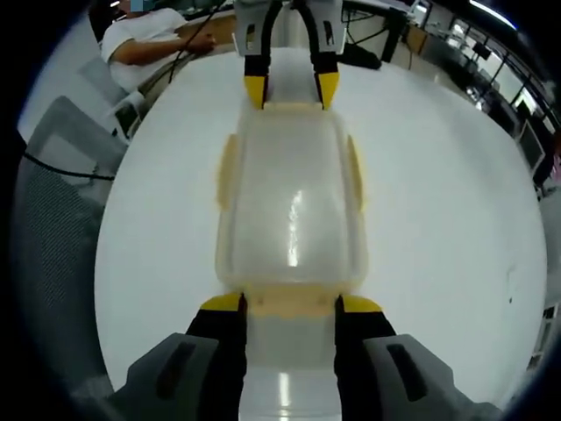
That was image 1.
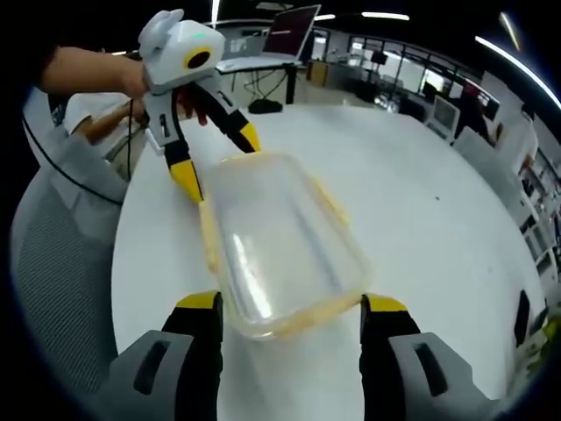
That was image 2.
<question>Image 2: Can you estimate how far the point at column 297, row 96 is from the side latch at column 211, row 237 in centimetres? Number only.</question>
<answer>354.8</answer>
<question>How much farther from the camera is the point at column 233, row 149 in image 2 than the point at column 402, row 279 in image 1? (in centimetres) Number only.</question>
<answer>20.9</answer>
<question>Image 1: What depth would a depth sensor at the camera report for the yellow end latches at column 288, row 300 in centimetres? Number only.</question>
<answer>11.9</answer>
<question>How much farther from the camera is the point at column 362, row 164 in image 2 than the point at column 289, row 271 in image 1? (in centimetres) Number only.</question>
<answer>20.8</answer>
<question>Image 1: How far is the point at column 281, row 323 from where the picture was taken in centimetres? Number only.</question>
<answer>11.5</answer>
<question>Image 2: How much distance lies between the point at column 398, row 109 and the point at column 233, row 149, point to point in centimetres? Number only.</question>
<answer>440.1</answer>
